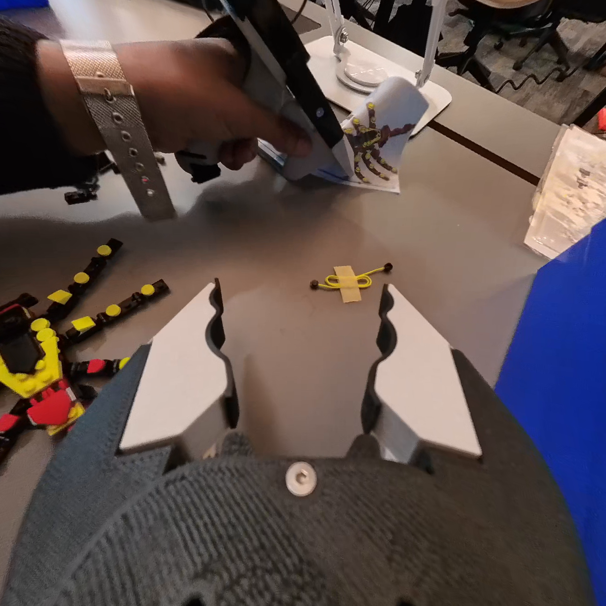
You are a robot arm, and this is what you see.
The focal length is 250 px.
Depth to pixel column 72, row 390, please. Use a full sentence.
In camera coordinates, pixel column 72, row 390 has a depth of 13.7 centimetres.
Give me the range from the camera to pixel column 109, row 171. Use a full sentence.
Pixel column 109, row 171 is at a depth of 23.0 centimetres.
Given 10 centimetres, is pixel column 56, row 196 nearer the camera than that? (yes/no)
No
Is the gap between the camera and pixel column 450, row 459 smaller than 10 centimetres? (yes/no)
Yes
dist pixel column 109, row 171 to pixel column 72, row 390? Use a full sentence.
The Euclidean distance from pixel column 109, row 171 to pixel column 72, row 390 measures 19.6 centimetres.
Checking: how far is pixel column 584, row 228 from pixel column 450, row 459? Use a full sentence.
As the crow flies, pixel column 584, row 228 to pixel column 450, row 459 is 36.9 centimetres.
